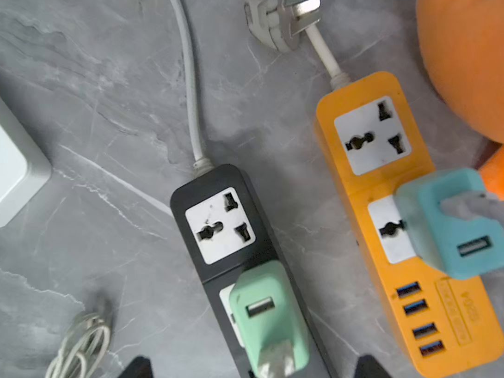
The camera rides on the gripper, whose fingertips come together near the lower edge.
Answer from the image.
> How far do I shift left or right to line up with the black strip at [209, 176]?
left 2.3 centimetres
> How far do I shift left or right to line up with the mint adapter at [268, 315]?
right 1.0 centimetres
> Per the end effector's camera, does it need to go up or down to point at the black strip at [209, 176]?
up
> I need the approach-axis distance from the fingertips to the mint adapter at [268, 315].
3.7 centimetres
